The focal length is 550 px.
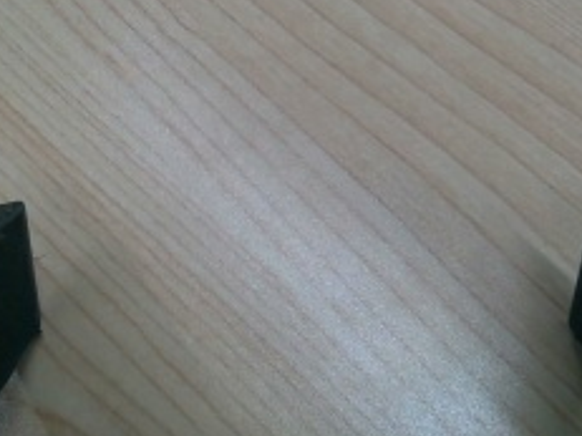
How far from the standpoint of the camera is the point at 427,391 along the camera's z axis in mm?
93

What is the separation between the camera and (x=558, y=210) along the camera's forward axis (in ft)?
0.35

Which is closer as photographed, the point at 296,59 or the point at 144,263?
the point at 144,263

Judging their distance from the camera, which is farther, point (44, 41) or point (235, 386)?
point (44, 41)

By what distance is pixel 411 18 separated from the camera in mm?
126

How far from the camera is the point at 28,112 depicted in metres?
0.11

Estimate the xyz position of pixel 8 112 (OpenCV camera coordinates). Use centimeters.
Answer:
(-5.9, -2.2, 11.0)

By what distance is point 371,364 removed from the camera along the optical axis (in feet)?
0.31

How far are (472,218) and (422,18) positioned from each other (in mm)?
50

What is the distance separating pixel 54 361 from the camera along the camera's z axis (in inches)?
3.58

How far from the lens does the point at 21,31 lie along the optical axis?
0.12 metres

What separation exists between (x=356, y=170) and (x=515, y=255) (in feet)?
0.11

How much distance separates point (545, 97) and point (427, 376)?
6.6 cm

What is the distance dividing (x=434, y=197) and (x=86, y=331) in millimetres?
68

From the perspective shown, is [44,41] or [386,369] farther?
[44,41]

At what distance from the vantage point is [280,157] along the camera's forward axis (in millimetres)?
109

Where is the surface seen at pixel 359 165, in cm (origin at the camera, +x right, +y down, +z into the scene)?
(1.3, -1.1, 11.0)

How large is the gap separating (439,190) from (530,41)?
0.150 ft

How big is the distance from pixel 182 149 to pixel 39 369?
0.157 ft

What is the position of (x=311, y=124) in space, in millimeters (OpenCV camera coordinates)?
(4, -19, 113)

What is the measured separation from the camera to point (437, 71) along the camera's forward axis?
0.394 feet
